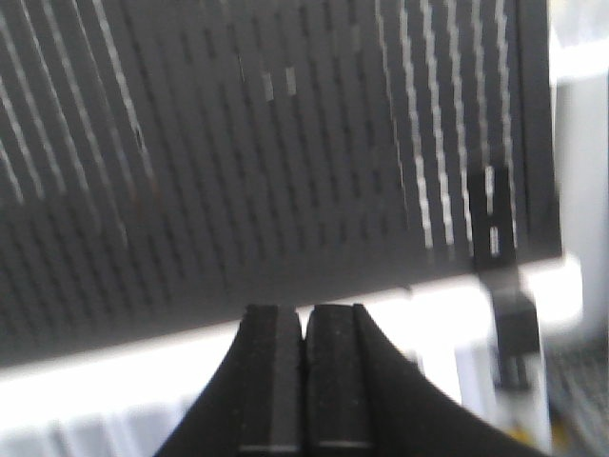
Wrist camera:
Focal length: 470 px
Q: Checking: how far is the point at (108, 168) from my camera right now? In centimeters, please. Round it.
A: about 35 cm
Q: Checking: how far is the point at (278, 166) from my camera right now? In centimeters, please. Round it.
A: about 35 cm
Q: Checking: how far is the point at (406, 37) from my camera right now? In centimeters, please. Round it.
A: about 32 cm
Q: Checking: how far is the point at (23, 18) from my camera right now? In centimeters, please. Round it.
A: about 32 cm
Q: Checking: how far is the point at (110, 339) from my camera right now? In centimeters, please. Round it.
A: about 39 cm
